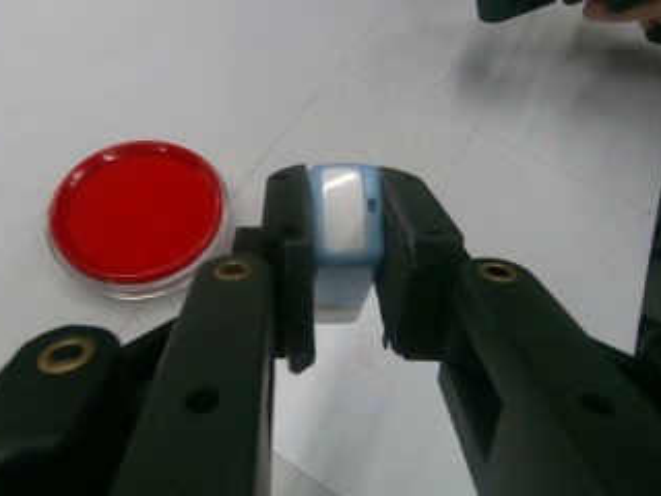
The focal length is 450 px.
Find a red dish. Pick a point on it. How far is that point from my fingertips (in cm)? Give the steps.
Where the fingertips would meet: at (329, 228), depth ≈ 10.8 cm
Red dish: at (135, 215), depth ≈ 19.9 cm
Forward = object depth − fingertip depth = 19.9 − 10.8 = 9.1 cm
Right of the fingertips ≈ -8.3 cm
Down from the fingertips ≈ -1.0 cm
Total distance = √(forward² + right² + down²) = √(9.1² + (-8.3)² + (-1.0)²) = 12.4 cm
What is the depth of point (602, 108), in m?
0.28
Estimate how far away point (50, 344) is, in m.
0.06
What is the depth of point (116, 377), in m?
0.06
